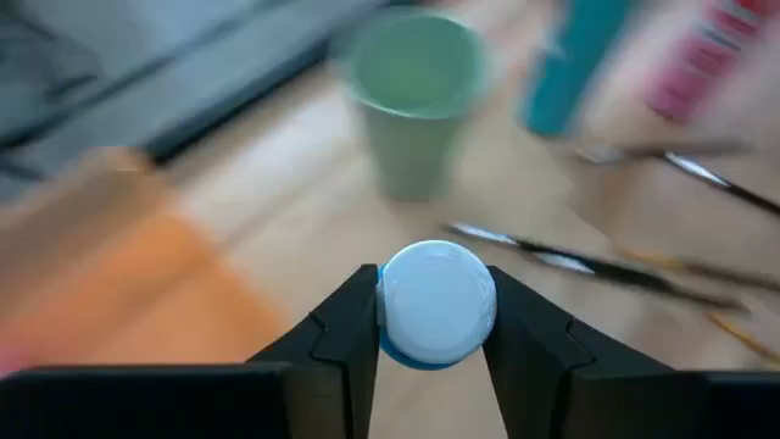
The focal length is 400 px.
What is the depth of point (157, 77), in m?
1.547
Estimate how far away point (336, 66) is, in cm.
36.0
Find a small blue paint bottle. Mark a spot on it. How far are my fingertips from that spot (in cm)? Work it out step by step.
Where the fingertips would meet: at (429, 291), depth ≈ 11.0 cm
Small blue paint bottle: at (438, 303), depth ≈ 8.7 cm
Ahead = object depth - fingertip depth = 8.7 - 11.0 = -2.3 cm
Right of the fingertips ≈ 0.0 cm
Down from the fingertips ≈ -0.1 cm
Straight-line distance = √(ahead² + right² + down²) = √((-2.3)² + 0.0² + (-0.1)²) = 2.3 cm
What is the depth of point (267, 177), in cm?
30.8
